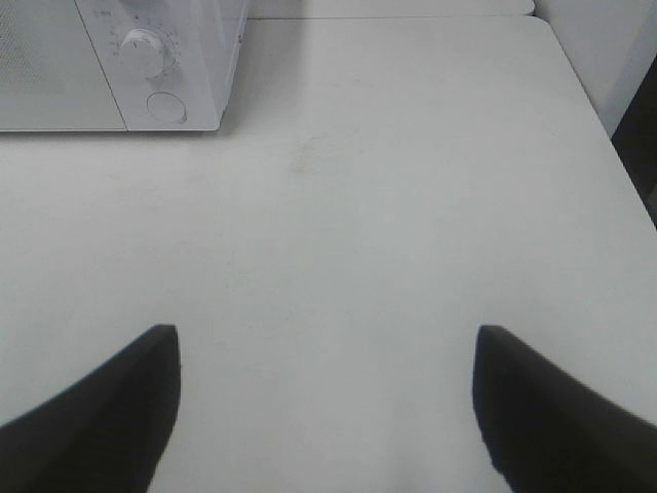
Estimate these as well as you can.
**Question:** how wide would u say the button is
Options: 4 centimetres | 8 centimetres
**Answer:** 4 centimetres

**Question:** Please report the distance between the lens and the button.
Options: 49 centimetres | 11 centimetres | 30 centimetres | 18 centimetres
**Answer:** 49 centimetres

